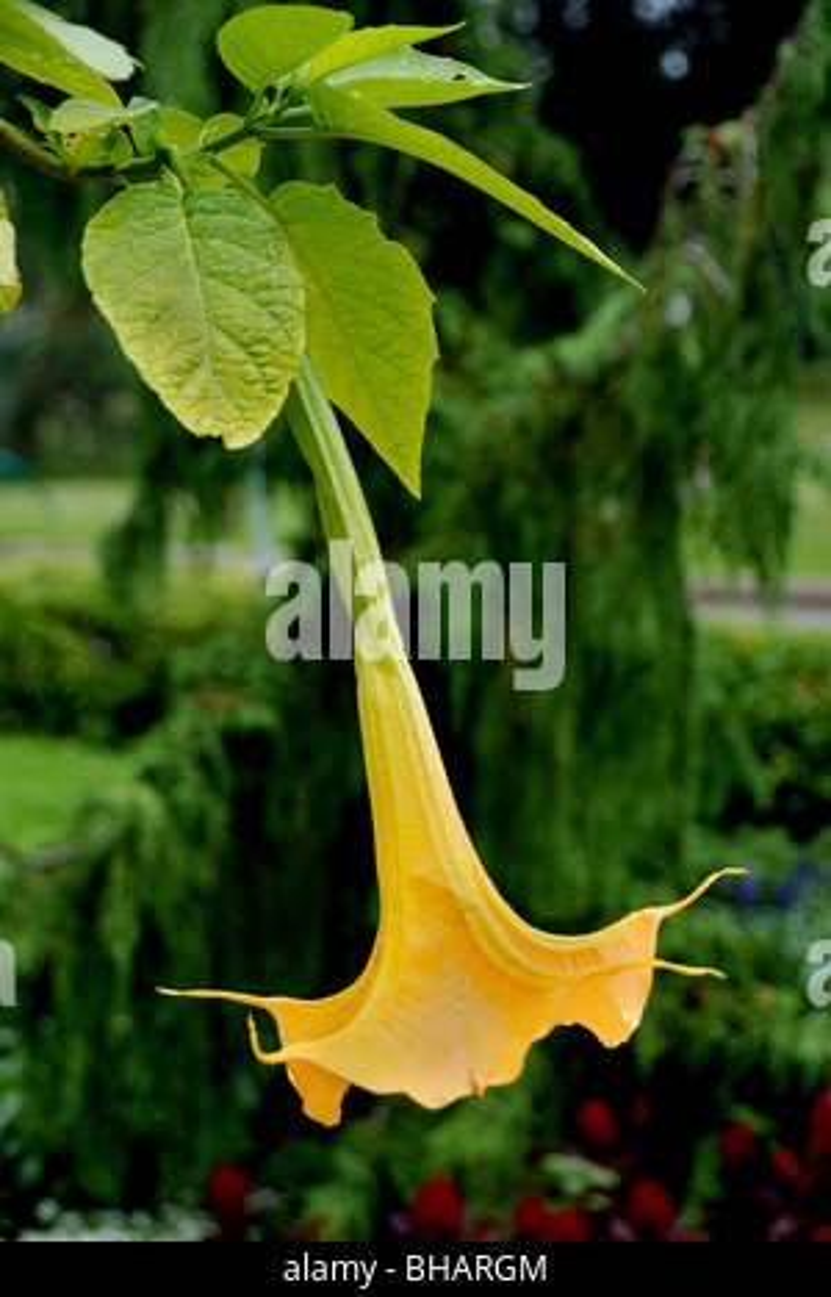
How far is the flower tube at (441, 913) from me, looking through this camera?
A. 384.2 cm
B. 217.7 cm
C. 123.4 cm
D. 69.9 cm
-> D
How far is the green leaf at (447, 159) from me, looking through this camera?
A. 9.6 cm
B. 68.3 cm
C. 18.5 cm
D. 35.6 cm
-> B
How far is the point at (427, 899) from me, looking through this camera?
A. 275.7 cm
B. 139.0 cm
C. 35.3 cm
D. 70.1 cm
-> D
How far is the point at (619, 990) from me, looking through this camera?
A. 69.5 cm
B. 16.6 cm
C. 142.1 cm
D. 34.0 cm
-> A
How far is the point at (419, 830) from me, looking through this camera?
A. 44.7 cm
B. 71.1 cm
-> B
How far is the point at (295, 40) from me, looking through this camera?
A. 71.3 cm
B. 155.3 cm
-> A
